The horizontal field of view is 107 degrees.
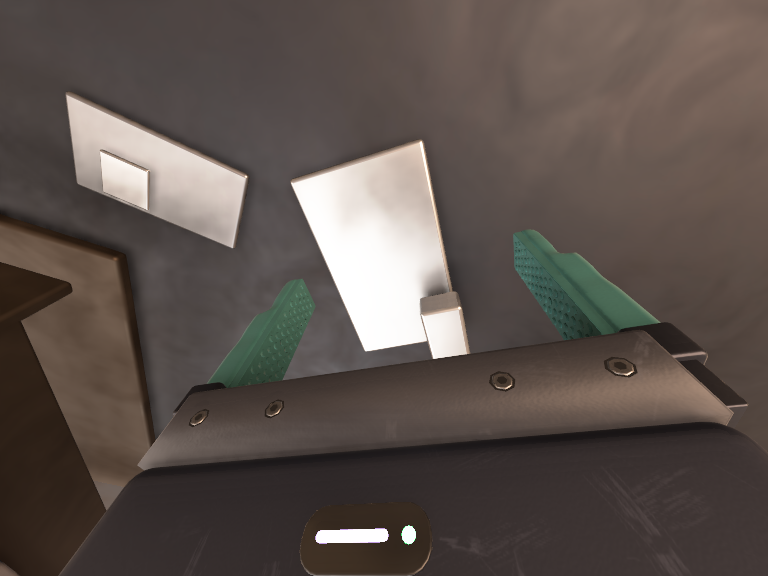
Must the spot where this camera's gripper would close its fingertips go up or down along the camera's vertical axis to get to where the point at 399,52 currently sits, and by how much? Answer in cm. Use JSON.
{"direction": "up", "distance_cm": 11.8}

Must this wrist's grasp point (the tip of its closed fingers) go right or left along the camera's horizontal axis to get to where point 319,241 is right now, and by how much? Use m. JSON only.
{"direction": "left", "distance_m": 0.058}

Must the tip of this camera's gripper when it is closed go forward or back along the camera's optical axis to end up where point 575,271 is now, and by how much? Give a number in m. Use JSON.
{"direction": "back", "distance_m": 0.054}

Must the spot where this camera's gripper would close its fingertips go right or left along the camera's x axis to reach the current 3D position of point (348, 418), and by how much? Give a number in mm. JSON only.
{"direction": "left", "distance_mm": 18}

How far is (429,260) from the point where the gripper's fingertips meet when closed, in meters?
0.06

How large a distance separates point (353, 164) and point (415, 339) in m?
0.15

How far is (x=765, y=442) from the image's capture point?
30.9cm

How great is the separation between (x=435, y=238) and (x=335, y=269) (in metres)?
0.08

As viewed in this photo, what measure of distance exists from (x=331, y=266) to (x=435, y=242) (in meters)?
0.08

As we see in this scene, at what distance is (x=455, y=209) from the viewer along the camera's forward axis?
0.19m

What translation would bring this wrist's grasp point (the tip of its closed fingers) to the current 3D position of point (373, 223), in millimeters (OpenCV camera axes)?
(-18, -37, 45)

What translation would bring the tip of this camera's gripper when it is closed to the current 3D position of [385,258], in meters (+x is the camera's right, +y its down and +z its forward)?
(-0.010, -0.014, 0.059)

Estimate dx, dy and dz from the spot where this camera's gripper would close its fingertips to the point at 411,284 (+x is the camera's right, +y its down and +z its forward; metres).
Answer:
(0.010, 0.005, 0.069)

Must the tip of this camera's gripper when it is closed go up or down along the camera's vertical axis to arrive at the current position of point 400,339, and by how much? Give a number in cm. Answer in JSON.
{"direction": "down", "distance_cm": 5.4}

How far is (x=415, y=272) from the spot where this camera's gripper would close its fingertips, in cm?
6.5

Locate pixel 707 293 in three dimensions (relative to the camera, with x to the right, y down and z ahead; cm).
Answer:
(24.7, 0.4, 21.7)

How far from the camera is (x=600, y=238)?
0.20 m

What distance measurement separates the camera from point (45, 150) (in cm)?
19.0

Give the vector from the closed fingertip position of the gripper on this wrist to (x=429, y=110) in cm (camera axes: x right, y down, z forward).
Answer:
(1.5, -9.5, 1.3)

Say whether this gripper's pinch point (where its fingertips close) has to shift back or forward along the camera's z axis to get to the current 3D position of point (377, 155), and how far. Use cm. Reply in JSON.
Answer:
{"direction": "forward", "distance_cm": 2.2}
